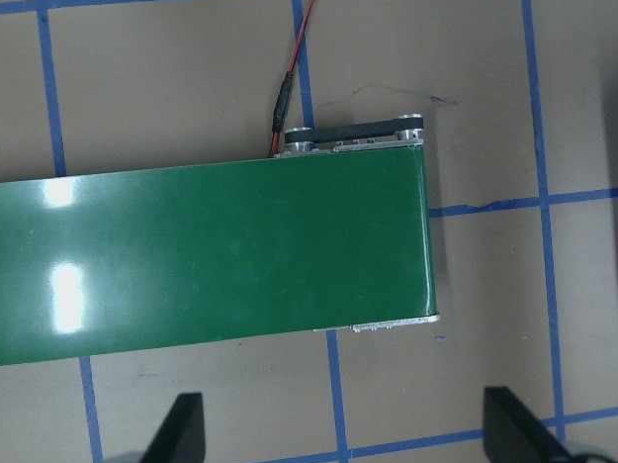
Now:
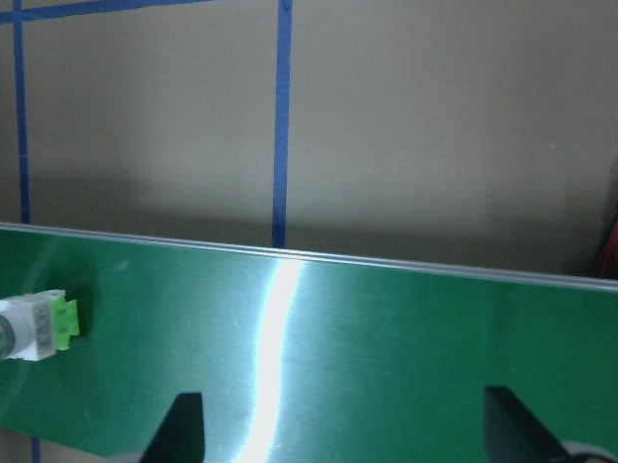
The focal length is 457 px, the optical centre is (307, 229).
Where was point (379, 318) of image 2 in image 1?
[137, 207]
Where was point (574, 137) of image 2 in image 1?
[244, 93]
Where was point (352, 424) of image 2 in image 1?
[133, 283]
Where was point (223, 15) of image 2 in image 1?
out of view
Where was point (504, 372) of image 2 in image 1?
[217, 222]
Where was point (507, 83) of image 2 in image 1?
[201, 65]
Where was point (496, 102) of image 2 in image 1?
[197, 76]
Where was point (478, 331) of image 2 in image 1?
[197, 201]
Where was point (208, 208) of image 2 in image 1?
out of view
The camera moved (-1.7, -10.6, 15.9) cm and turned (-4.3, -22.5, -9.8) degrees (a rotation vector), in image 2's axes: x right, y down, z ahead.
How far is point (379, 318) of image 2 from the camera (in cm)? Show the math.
Match in image 1: (137, 207)
Lens distortion: small
Corrected for the turn = (137, 207) rotated by (4.3, 22.5, 9.8) degrees = (331, 162)
Parallax in y = 162 - 318 = -156 px
Pixels from centre = 162 - 229 = -67 px
Depth = (focal length × move down - pixels from centre × move ahead) / parallax = (457 × (-10.6) - (-67) × 15.9) / (-156) = (-4844.2 - (-1065.3)) / (-156) = -3778.9 / (-156) = 24.2 cm
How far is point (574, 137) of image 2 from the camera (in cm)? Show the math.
Match in image 1: (244, 93)
Lens distortion: small
Corrected for the turn = (244, 93) rotated by (4.3, 22.5, 9.8) degrees = (456, 56)
Parallax in x = 456 - 574 = -118 px
Pixels from centre = 456 - 307 = 149 px
Depth = (focal length × move right - pixels from centre × move ahead) / parallax = (457 × (-1.7) - 149 × 15.9) / (-118) = (-776.9 - 2369.1) / (-118) = -3146 / (-118) = 26.7 cm
